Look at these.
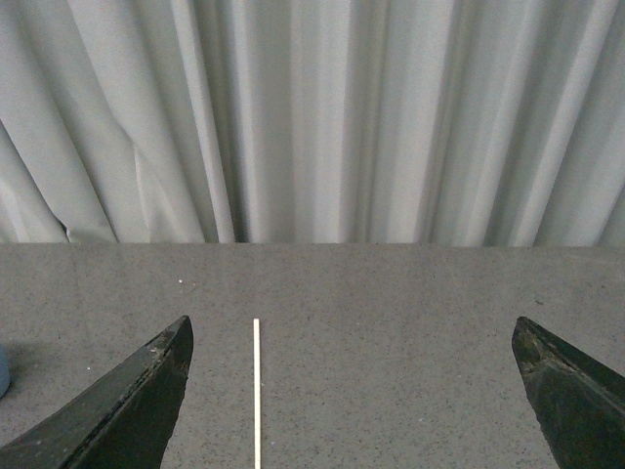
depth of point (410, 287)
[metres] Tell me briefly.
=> Roughly 0.585 m.
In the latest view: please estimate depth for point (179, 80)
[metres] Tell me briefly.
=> Roughly 0.563 m.
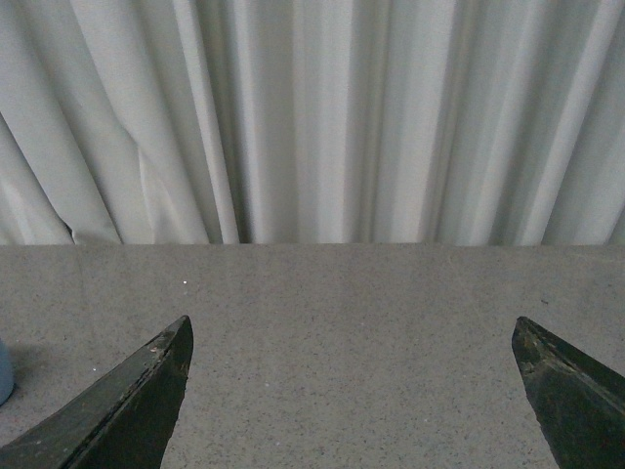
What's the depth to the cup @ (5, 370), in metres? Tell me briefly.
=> Approximately 0.406 m.
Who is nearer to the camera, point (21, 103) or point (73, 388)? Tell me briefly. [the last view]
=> It looks like point (73, 388) is nearer.
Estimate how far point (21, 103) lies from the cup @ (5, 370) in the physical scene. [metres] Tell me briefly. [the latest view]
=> They're about 0.353 m apart.
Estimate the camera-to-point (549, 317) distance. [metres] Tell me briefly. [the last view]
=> 0.522 m.
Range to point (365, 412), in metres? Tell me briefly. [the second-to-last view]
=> Looks like 0.401 m.
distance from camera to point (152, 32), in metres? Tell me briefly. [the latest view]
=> I'd estimate 0.524 m.
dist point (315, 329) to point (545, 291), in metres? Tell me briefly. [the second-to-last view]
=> Estimated: 0.355 m.
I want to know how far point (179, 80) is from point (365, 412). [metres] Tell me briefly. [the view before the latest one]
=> About 0.505 m, straight-line.
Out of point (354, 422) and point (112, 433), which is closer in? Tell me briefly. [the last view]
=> point (112, 433)
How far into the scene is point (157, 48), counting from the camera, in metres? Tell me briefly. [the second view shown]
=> The depth is 0.537 m.
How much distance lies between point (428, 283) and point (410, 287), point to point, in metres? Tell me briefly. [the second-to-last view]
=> About 0.032 m apart.
